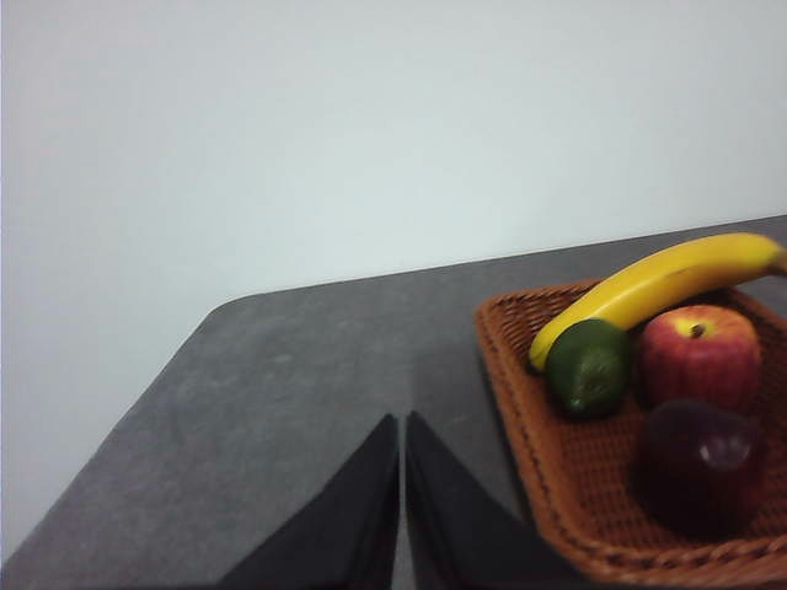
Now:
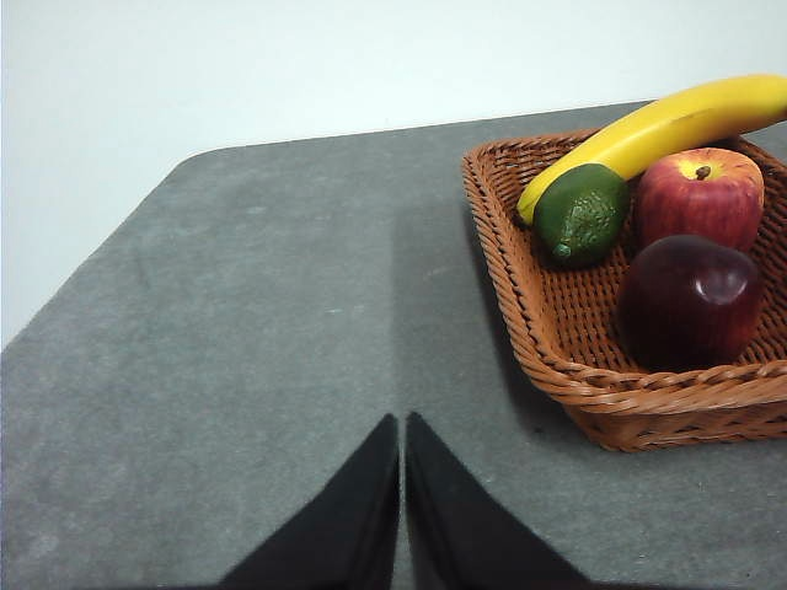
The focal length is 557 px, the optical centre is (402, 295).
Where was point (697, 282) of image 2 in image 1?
[703, 449]
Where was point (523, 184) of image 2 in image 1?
[533, 332]
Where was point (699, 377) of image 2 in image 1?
[713, 554]
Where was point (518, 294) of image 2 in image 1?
[535, 461]
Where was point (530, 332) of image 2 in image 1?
[550, 505]
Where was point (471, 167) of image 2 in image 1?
[483, 322]
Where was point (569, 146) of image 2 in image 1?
[573, 297]
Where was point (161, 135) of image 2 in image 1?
[195, 286]
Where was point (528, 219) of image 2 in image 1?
[540, 367]
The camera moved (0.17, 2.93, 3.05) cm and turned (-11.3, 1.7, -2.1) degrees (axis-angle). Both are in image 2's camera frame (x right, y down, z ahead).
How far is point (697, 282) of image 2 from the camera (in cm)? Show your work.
Match in image 1: (703, 449)
Lens distortion: small
Without the rotation = (703, 449) rotated by (11.3, -1.7, 2.1) degrees = (668, 344)
Disparity in y = 344 - 282 = 62 px
Pixels from centre = 344 - 295 = 49 px
Depth = (focal length × move down - pixels from centre × move ahead) / disparity = (557 × 2.93 - 49 × 3.05) / 62 = (1632.01 - 149.45) / 62 = 1482.56 / 62 = 23.9 cm
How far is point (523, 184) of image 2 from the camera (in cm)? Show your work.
Match in image 1: (533, 332)
Lens distortion: small
Without the rotation = (533, 332) rotated by (11.3, -1.7, 2.1) degrees = (517, 226)
Disparity in y = 226 - 184 = 42 px
Pixels from centre = 226 - 295 = -69 px
Depth = (focal length × move down - pixels from centre × move ahead) / disparity = (557 × 2.93 - (-69) × 3.05) / 42 = (1632.01 - (-210.45)) / 42 = 1842.46 / 42 = 43.9 cm
